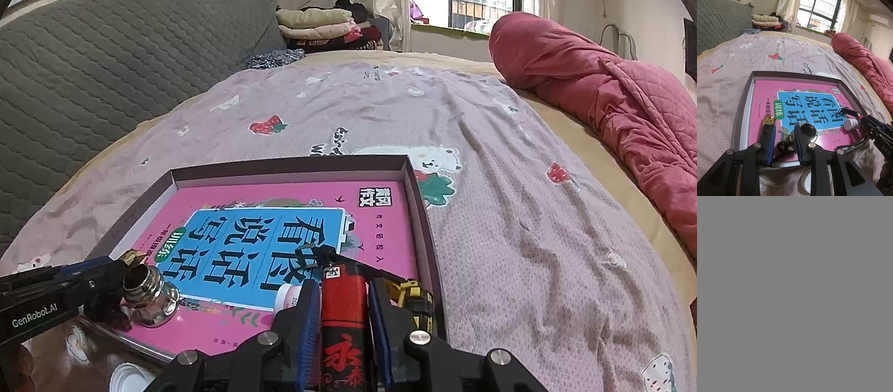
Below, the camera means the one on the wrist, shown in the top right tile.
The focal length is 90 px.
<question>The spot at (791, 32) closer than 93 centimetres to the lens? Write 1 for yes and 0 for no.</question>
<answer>0</answer>
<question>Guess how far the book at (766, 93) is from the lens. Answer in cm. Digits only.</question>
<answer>21.4</answer>
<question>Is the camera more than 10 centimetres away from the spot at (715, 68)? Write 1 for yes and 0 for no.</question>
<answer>1</answer>
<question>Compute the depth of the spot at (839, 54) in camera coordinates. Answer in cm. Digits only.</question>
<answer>88.8</answer>
